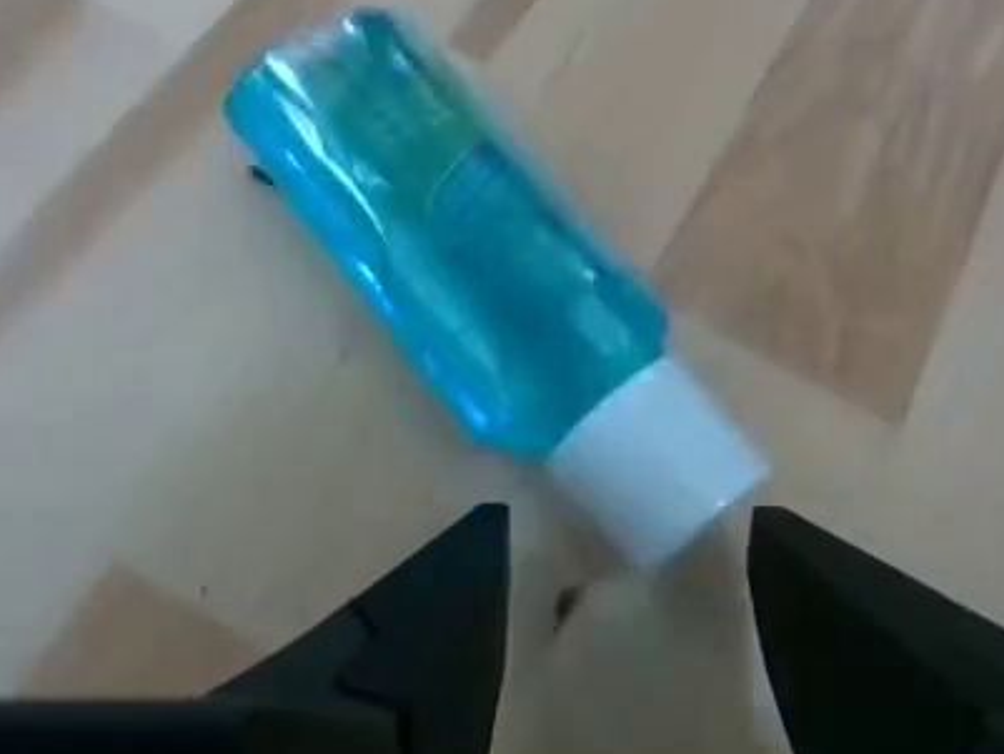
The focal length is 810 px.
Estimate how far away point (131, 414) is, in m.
0.114
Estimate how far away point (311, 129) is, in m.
0.109
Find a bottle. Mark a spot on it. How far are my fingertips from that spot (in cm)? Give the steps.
Where the fingertips would meet: pixel (631, 536), depth: about 10.9 cm
Bottle: pixel (529, 324), depth: about 10.5 cm
Ahead = object depth - fingertip depth = 10.5 - 10.9 = -0.4 cm
Right of the fingertips: about -1.4 cm
Down from the fingertips: about -2.8 cm
Straight-line distance = sqrt(ahead^2 + right^2 + down^2) = sqrt((-0.4)^2 + (-1.4)^2 + (-2.8)^2) = 3.2 cm
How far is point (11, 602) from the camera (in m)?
0.103
